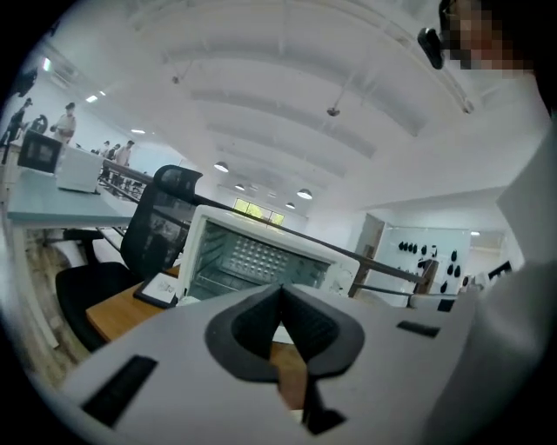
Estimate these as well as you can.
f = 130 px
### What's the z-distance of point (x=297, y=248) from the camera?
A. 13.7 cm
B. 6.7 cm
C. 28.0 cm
C

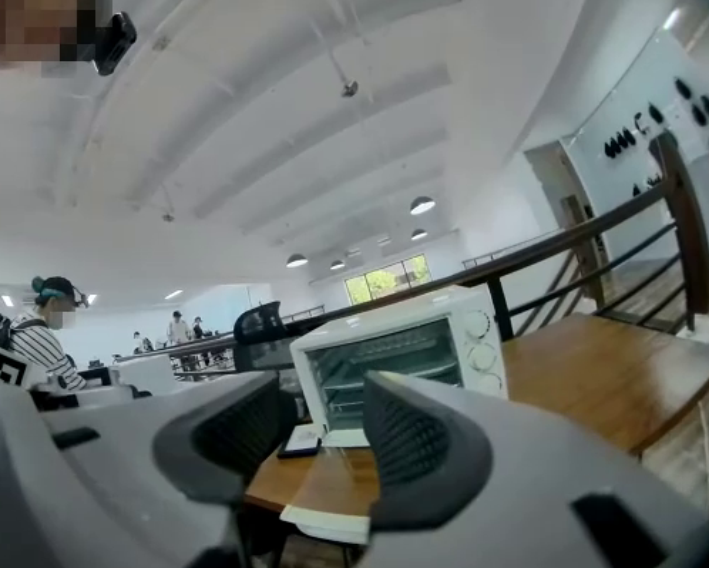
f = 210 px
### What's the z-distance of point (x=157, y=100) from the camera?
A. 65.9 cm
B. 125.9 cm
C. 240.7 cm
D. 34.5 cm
B

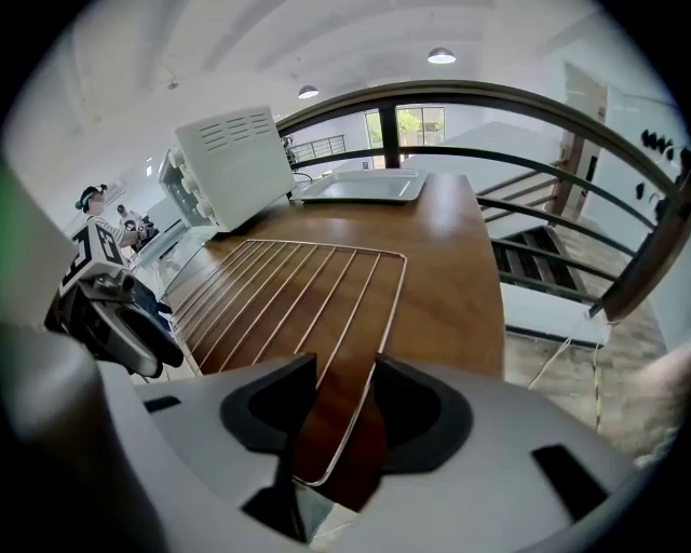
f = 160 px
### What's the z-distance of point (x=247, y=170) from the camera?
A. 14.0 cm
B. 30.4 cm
B

